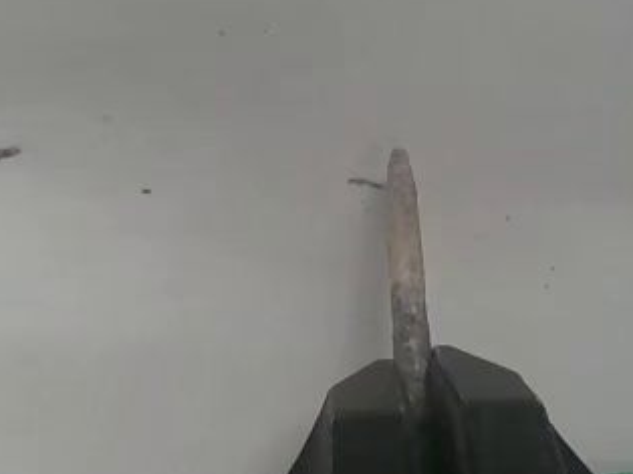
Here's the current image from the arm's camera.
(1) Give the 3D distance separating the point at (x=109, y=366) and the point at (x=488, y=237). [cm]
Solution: Straight line: 6.2 cm.
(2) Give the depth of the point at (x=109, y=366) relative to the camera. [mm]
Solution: Maybe 113 mm.
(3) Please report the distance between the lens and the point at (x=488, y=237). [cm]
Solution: Somewhere near 12.9 cm.
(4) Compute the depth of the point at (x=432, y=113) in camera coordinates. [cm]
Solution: Roughly 14.2 cm.
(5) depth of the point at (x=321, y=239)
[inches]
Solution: Estimated at 5.0 in.
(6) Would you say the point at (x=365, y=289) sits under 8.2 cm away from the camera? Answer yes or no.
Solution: no
